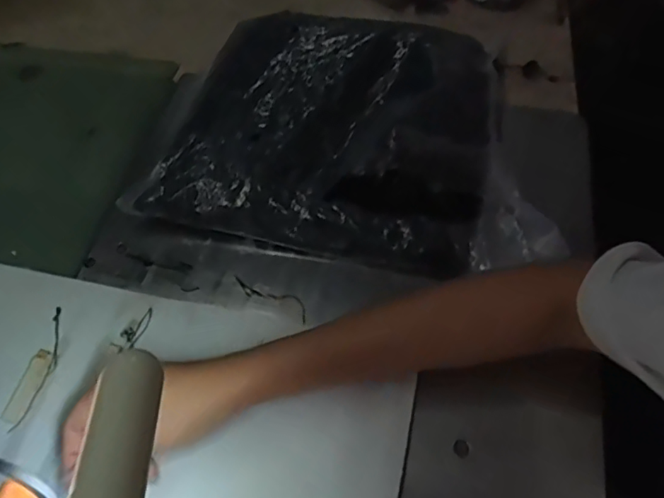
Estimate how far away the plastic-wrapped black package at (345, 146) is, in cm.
50.5
